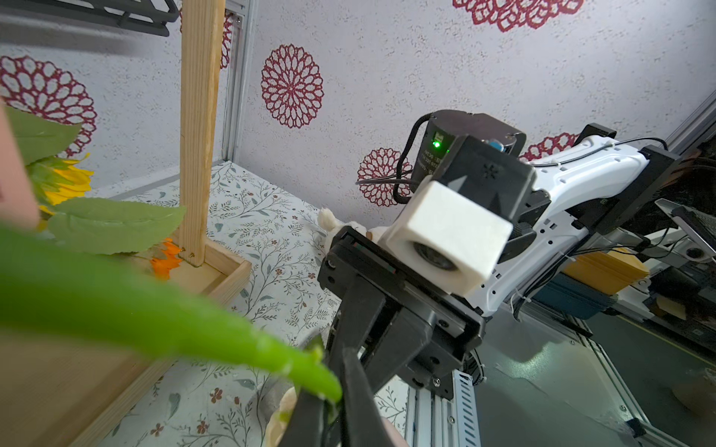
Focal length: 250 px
Query: How far is point <399, 56> from where the picture was taken (cm)? A rough figure will do. Just the number.
Result: 61
Query: What's the range from the camera to point <522, 418> (cm)? A rough figure will do. Just the number.
Result: 49
Query: Estimate depth: point <335, 165>. [cm] A rough figure will do. Just the number.
Result: 79
Query: Which one is closer up, point <132, 151> or point <487, 171>?
Result: point <487, 171>
Query: What is the direct line distance between point <388, 169> and point <522, 418> (cm)? A rough figure will do. Just the number.
Result: 60
Query: How do point <388, 169> and point <303, 301> compare, which is closer to the camera?
Result: point <303, 301>
Query: Any idea how far point <303, 301> is from point <335, 165> (cm)? A rough figure will do. Just the number.
Result: 42
